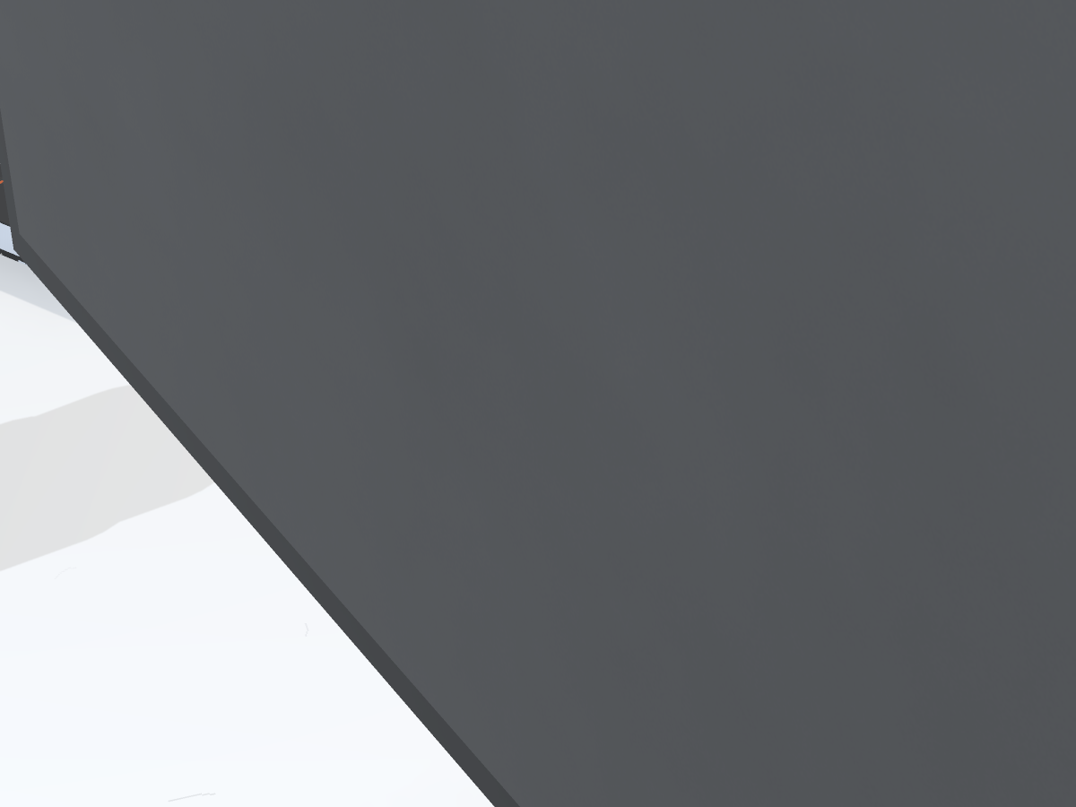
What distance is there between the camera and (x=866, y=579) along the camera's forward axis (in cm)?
39.7

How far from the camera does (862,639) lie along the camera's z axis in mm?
404

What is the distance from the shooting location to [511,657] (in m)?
0.531

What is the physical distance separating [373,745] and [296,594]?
0.245 feet

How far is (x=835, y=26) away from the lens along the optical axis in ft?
1.158

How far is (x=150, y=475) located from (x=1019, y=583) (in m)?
0.533

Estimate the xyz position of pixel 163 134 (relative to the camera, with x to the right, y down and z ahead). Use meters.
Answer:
(-0.093, -0.066, 0.604)

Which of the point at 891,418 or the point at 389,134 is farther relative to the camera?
the point at 389,134

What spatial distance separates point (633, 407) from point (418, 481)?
108 mm

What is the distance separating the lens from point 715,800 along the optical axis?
1.543 feet

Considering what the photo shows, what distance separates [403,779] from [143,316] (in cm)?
16.9

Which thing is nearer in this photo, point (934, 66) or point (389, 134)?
point (934, 66)

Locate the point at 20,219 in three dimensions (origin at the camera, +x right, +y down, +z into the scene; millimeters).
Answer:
(-156, -55, 734)

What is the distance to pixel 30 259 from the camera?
0.742 meters

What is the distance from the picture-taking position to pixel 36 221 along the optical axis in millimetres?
721

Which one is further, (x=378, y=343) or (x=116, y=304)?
(x=116, y=304)

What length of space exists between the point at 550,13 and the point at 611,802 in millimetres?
176

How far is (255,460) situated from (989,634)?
0.964 feet

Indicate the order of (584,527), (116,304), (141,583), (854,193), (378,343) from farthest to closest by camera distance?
(141,583) > (116,304) > (378,343) > (584,527) > (854,193)

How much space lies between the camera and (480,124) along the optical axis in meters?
0.458

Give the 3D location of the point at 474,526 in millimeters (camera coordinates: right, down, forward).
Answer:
(-14, 26, 524)

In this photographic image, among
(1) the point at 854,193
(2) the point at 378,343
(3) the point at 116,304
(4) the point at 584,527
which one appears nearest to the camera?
(1) the point at 854,193

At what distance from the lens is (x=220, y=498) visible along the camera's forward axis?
0.843 metres
